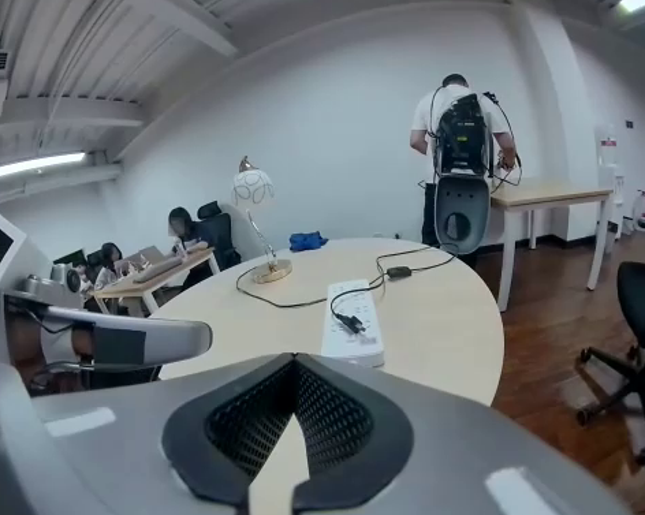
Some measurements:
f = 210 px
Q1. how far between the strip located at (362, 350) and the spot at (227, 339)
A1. about 0.27 metres

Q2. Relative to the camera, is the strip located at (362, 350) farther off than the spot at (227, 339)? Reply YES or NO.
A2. NO

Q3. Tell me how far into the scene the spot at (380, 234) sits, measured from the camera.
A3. about 1.84 metres

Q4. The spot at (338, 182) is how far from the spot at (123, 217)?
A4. about 3.29 metres

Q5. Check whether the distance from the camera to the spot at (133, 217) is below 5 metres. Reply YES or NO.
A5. YES

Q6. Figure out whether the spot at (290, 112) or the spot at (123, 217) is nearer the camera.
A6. the spot at (290, 112)

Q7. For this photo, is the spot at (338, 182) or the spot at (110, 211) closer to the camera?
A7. the spot at (338, 182)

